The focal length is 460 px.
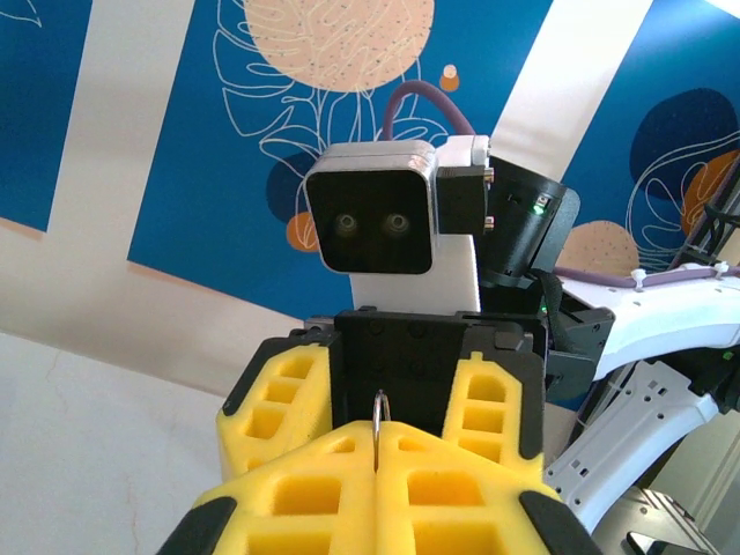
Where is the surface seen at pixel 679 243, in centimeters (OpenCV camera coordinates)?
(47.9, -5.2, 69.9)

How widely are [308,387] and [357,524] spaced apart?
83 millimetres

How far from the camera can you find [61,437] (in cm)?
49.1

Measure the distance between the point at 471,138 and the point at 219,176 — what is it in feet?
1.710

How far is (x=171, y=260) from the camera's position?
65.2 centimetres

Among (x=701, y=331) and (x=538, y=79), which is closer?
(x=701, y=331)

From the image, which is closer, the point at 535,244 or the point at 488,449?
the point at 488,449

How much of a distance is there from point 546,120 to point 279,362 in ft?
1.975

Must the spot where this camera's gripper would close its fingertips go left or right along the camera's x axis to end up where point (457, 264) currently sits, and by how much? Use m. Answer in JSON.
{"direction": "right", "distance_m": 0.030}

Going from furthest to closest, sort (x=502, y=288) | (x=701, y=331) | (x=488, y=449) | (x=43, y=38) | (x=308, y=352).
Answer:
(x=43, y=38) → (x=701, y=331) → (x=502, y=288) → (x=308, y=352) → (x=488, y=449)

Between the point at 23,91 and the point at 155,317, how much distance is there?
0.335m

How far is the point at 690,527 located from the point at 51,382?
3.485 feet

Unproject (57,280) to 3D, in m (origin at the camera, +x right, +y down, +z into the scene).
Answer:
(-0.452, 0.005, 0.650)

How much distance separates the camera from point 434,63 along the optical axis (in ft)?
1.951

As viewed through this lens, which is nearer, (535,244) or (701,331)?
(535,244)

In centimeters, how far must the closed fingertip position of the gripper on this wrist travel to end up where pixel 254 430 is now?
5.3

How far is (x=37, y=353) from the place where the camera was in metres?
0.590

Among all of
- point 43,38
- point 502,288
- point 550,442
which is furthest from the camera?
point 550,442

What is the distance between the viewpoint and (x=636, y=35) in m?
0.601

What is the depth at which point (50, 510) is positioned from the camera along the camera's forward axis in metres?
0.416

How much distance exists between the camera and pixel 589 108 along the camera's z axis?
0.626 metres

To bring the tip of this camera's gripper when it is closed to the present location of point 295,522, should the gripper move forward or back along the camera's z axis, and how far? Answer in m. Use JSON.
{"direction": "back", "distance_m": 0.034}

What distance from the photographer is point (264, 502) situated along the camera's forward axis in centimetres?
6.5

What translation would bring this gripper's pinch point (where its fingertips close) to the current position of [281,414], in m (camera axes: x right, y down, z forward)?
(-0.028, 0.006, 0.040)

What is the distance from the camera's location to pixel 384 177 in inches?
5.50

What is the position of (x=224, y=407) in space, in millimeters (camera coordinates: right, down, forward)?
(-44, 39, 137)

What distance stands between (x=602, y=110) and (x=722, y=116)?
178 mm
